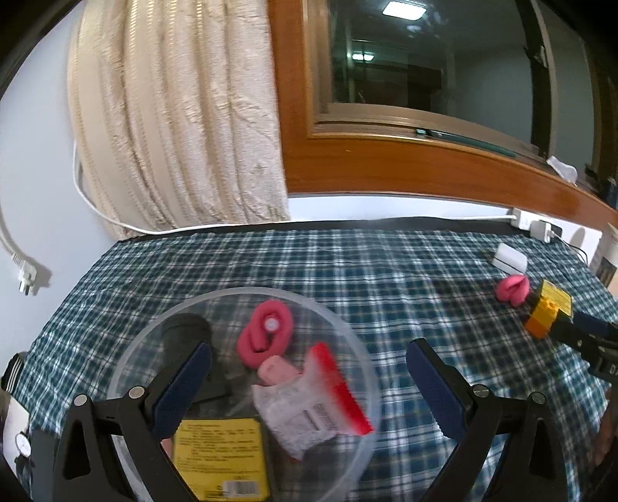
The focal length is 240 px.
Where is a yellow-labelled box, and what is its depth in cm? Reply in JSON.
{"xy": [219, 452], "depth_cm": 10.7}
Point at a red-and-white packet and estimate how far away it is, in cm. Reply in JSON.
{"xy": [309, 405], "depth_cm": 12.1}
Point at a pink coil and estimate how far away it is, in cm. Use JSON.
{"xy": [267, 336], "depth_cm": 20.5}
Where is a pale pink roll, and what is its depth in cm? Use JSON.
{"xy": [276, 370], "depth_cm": 17.1}
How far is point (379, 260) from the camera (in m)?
0.327
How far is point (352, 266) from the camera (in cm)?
32.1
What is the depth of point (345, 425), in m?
0.118
